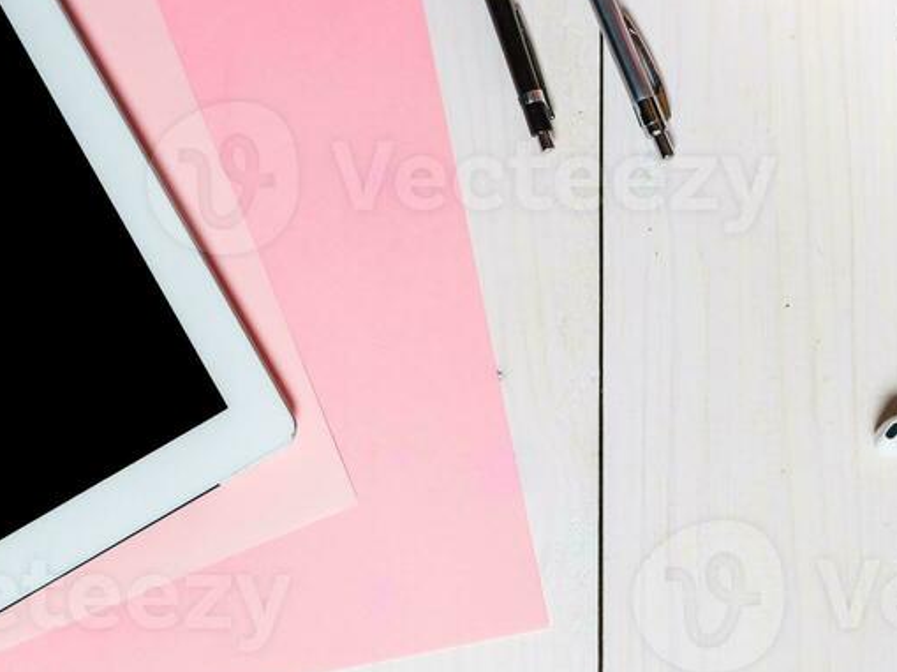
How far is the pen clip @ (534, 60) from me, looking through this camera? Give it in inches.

28.7 in, roughly.

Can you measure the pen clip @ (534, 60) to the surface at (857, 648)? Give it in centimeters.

Roughly 25.1 cm in a straight line.

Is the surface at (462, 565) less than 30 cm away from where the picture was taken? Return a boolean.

false

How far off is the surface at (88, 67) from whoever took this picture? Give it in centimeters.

70.8 cm, roughly.

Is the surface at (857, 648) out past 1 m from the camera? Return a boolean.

false

